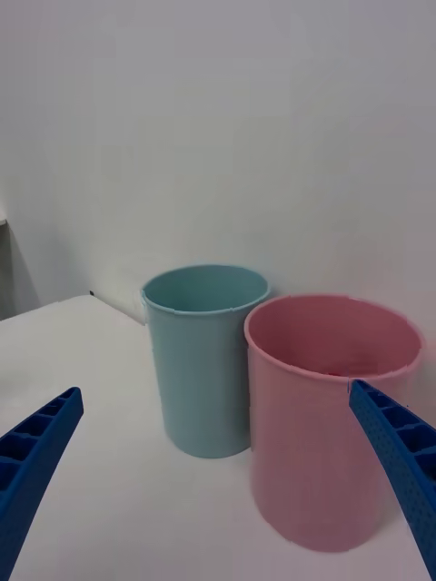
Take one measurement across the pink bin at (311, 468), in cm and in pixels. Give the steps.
Real span ≈ 26.5 cm
Edges: (284, 536), (344, 296)
Apparent span = √((344 - 284)² + (536 - 296)²) = 247 px
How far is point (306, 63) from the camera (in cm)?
37.5
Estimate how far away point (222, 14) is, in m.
0.431
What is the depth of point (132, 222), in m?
0.732
